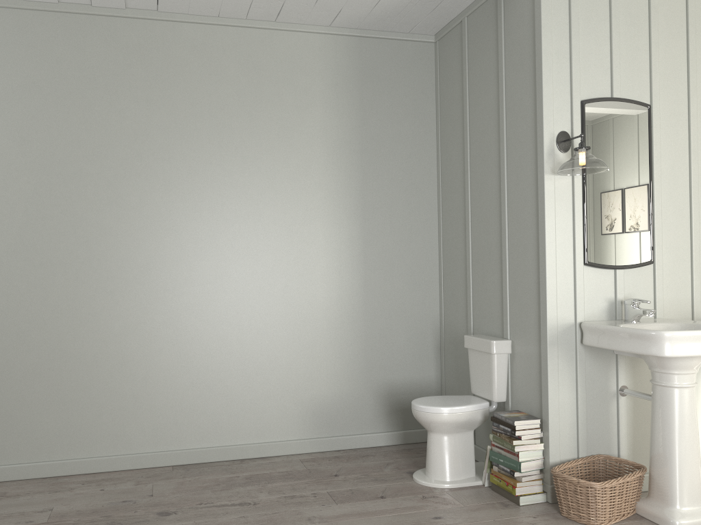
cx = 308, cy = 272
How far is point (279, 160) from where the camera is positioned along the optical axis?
3.88 metres

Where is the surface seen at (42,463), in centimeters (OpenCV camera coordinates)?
(-155, 112, 352)

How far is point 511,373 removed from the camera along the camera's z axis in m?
3.34

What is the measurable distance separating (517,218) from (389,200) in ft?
3.34

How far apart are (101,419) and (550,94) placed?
121 inches

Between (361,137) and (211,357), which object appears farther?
(361,137)

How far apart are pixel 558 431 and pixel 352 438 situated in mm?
1391

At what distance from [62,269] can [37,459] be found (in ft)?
3.65

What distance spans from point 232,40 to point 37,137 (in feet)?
4.34

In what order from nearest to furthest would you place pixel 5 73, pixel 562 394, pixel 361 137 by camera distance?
1. pixel 562 394
2. pixel 5 73
3. pixel 361 137

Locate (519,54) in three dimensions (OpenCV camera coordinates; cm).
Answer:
(112, -116, 321)

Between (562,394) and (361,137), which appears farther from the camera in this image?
(361,137)

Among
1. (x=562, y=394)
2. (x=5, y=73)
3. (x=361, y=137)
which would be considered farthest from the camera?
(x=361, y=137)

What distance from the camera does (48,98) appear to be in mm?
3548

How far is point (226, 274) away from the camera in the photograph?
12.5 ft

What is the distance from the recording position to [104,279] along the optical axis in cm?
362

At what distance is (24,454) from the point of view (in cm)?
351

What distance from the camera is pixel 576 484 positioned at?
274cm

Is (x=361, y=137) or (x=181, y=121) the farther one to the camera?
(x=361, y=137)

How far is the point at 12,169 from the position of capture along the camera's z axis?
350cm

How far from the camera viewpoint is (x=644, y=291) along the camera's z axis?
124 inches

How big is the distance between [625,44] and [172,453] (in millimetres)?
3421

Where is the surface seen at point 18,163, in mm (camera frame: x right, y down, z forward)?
(-1680, -628, 3506)
